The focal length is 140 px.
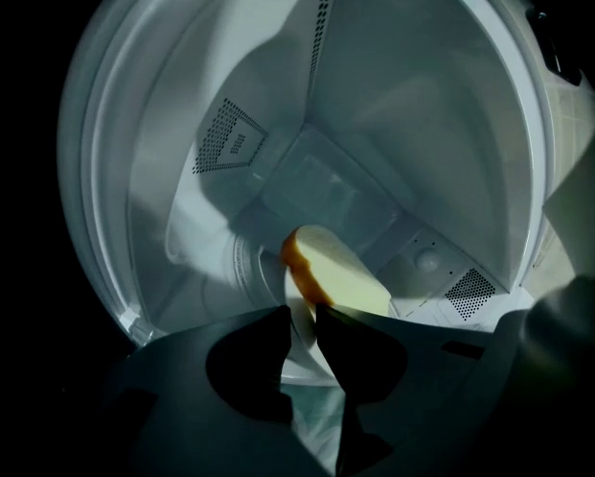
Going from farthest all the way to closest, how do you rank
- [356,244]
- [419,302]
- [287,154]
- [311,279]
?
[356,244]
[287,154]
[419,302]
[311,279]

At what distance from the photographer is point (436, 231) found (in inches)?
7.99

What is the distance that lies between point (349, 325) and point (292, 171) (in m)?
0.270

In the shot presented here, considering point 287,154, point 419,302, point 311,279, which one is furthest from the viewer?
point 287,154

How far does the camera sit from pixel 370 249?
0.311m

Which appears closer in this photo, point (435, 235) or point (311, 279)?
point (311, 279)

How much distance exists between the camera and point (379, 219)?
29.8 centimetres

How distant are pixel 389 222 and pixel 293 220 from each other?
0.219m

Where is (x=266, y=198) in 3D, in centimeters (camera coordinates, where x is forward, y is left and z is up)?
(28.0, 6.1, 8.0)

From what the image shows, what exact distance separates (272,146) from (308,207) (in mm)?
134

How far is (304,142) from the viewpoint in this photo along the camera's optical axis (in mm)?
248

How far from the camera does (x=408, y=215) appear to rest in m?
0.272

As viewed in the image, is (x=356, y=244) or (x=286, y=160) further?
(x=356, y=244)

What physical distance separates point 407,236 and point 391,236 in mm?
37

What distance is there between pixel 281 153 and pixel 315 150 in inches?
2.65

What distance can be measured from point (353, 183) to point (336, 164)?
0.170 ft

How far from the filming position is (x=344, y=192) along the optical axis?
0.282 meters

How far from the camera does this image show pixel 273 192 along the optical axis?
0.277m

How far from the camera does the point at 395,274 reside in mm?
230

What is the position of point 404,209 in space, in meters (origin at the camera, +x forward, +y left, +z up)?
(0.276, -0.240, 0.064)

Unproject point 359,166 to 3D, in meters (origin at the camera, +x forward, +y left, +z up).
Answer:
(0.264, -0.127, 0.147)

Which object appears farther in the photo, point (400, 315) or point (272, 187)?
point (272, 187)

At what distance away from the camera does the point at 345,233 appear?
0.311 meters
